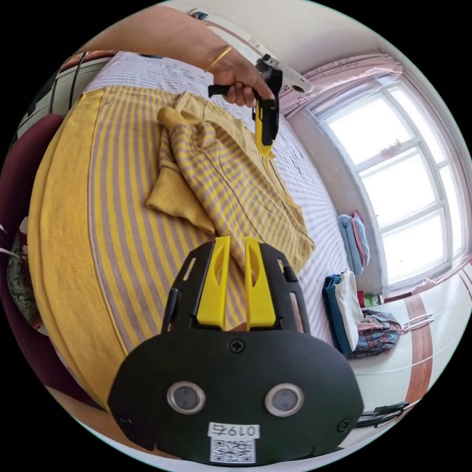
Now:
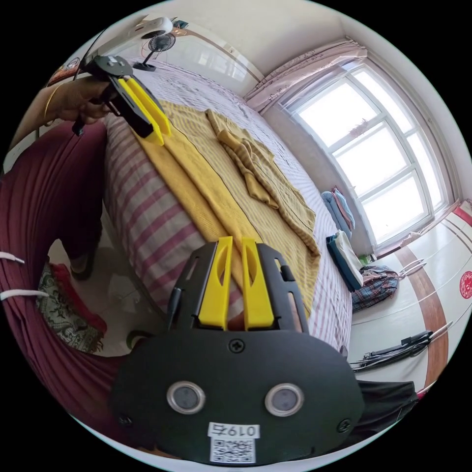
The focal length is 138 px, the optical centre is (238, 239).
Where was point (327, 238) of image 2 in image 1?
[327, 279]
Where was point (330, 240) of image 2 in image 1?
[329, 283]
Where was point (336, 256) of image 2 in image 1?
[330, 308]
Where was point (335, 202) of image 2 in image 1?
[352, 229]
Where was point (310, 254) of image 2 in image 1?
hidden
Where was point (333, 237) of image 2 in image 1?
[336, 279]
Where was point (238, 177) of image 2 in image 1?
[145, 174]
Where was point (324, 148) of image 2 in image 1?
[350, 165]
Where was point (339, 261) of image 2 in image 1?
[332, 315]
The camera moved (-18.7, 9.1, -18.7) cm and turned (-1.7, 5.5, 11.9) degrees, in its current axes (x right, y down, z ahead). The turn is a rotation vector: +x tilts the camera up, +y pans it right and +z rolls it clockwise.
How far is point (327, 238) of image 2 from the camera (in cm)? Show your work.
In image 1: (327, 279)
Lens distortion: too large to triangulate
Depth by eye ≈ 79.2 cm
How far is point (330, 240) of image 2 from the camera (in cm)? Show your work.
In image 1: (329, 283)
Lens distortion: too large to triangulate
Depth by eye ≈ 75.3 cm
